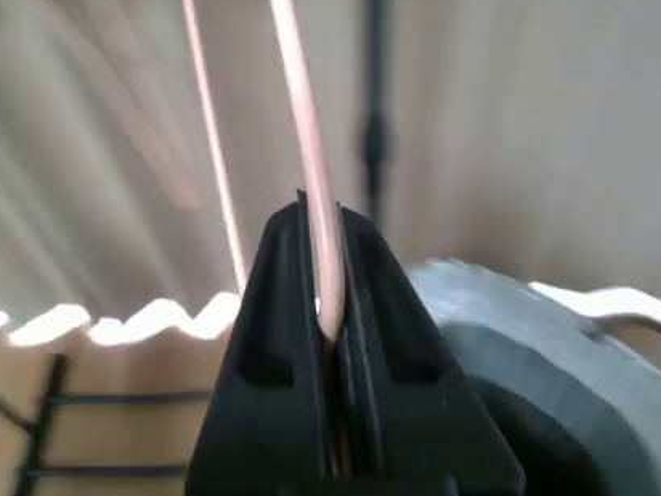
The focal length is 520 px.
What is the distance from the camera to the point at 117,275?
114.8cm

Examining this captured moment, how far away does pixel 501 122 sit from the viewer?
896 mm

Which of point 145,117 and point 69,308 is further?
point 69,308

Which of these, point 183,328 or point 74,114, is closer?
point 74,114

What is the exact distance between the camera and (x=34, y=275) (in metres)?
1.10

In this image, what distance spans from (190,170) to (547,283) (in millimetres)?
857

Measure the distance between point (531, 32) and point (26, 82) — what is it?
74.3 centimetres

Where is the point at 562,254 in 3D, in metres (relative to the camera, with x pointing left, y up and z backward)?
(-0.496, -0.014, -1.173)

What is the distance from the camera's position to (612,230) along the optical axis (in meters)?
1.11

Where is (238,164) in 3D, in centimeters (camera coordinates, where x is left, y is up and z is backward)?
(16.6, 14.9, -92.5)

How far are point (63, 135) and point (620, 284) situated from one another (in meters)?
1.22

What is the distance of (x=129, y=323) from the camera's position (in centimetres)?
123.0

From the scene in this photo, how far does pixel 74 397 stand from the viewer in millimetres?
1127

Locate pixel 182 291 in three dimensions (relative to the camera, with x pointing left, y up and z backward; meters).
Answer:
(0.360, -0.106, -1.238)

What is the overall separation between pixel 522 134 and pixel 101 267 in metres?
0.88

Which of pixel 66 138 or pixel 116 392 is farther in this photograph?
pixel 116 392

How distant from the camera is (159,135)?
2.753 ft

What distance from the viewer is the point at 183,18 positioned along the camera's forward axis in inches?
26.97

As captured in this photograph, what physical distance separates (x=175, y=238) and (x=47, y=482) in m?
0.58

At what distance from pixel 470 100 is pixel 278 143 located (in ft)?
1.06

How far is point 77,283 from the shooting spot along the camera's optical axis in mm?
1149
